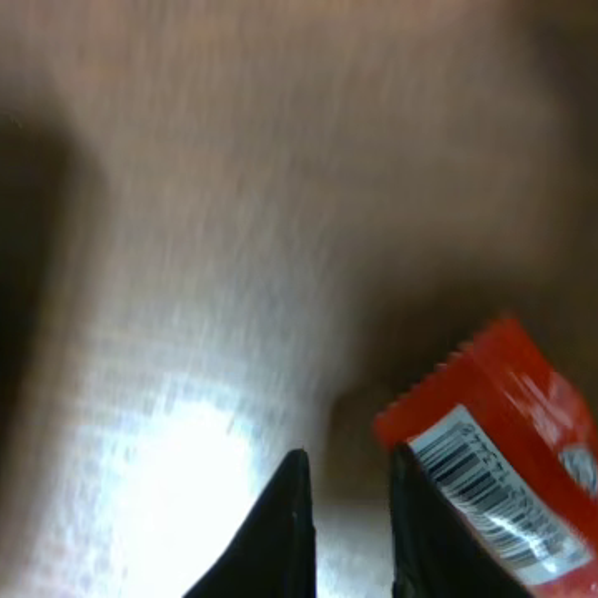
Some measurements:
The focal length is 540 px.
- how much distance between gripper fingers and the red snack packet
Use cm.
= 3.1
